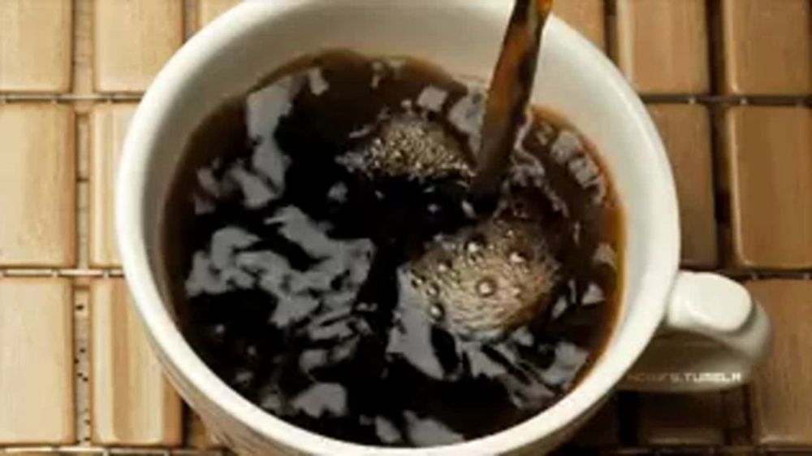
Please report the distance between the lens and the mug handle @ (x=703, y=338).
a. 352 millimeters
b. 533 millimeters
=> b
